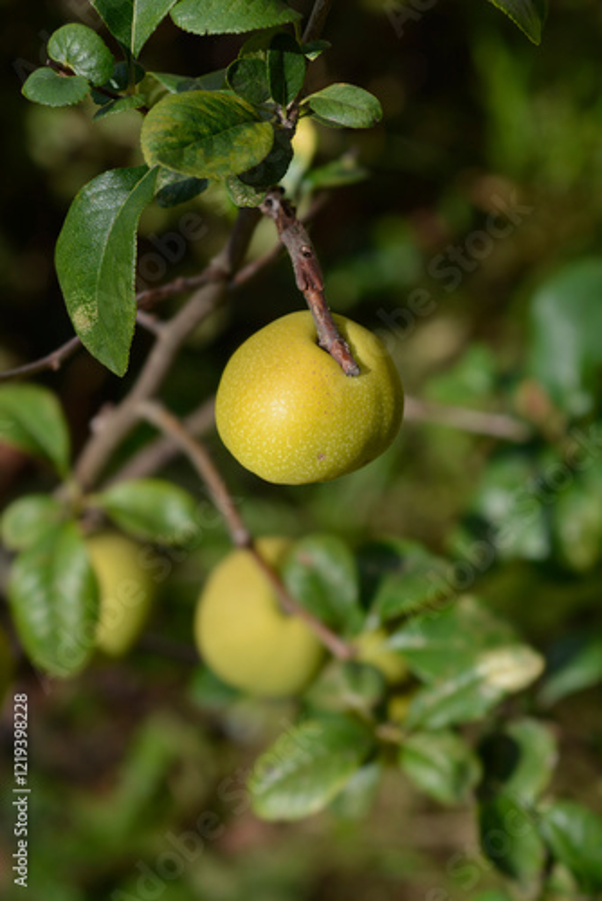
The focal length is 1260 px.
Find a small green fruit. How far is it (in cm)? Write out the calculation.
Pixel: (307, 402)
Endpoints: (217, 409), (402, 395)
Span in pixels = sqrt((402 - 217)^2 + (409 - 395)^2) = 186 px
Real span ≈ 3.8 cm
Distance from the camera = focal length * real span / span in pixels = 1260 * 3.8 / 186 = 25.7 cm
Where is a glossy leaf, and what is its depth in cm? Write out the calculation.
Pixel: (103, 262)
Endpoints: (98, 359), (112, 170)
Span in pixels = sqrt((112 - 98)^2 + (359 - 170)^2) = 190 px
Real span ≈ 3.9 cm
Distance from the camera = focal length * real span / span in pixels = 1260 * 3.9 / 190 = 25.9 cm
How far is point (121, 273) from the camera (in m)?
0.257
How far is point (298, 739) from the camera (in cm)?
35.5
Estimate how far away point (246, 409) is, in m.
0.256
